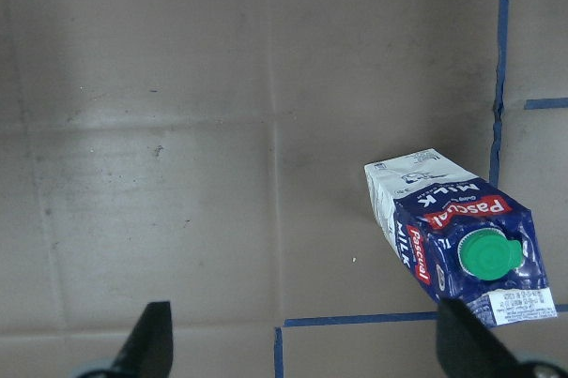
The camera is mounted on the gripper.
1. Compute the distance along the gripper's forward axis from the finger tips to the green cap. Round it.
12 cm.
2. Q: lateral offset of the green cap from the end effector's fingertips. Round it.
Right by 13 cm.
